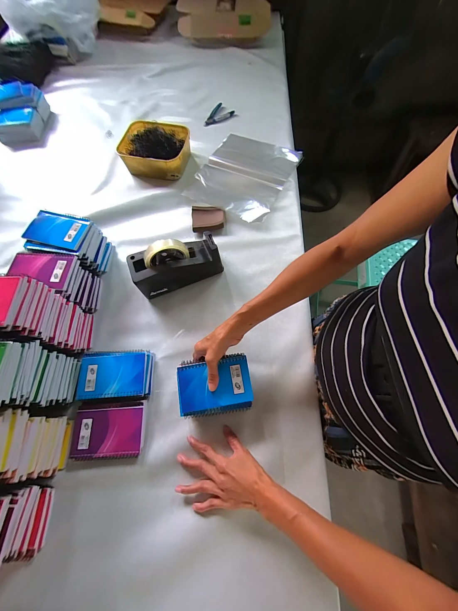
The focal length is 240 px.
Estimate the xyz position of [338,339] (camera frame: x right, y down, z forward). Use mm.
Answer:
(178, 56, 384)

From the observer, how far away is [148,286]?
0.527 meters

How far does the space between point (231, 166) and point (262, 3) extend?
981mm

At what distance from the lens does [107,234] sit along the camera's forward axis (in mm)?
659

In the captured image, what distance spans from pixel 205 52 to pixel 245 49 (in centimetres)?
17.7

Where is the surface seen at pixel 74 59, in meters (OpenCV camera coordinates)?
(-0.652, -1.037, 0.992)

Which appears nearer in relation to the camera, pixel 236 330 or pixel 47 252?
pixel 236 330

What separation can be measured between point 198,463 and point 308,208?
1.797m

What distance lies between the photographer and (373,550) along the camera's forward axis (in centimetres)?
28.0

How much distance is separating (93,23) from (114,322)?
1.332 meters

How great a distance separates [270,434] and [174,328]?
11.72 inches

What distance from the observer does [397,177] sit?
1.436 meters

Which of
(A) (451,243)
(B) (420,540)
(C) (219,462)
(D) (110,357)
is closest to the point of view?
(A) (451,243)

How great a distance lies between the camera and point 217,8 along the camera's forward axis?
1009 mm

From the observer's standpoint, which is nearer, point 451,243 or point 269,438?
point 451,243

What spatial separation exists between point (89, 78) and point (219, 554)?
159.4 cm

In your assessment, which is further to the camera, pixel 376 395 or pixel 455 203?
pixel 376 395

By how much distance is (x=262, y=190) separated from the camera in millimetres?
694

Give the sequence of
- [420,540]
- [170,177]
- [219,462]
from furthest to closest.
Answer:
[420,540] → [170,177] → [219,462]

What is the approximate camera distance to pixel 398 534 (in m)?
1.016

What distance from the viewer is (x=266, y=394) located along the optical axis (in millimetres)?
491

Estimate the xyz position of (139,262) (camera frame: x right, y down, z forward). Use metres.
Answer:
(-0.197, -0.094, 0.516)

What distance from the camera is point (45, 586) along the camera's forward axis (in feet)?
1.261
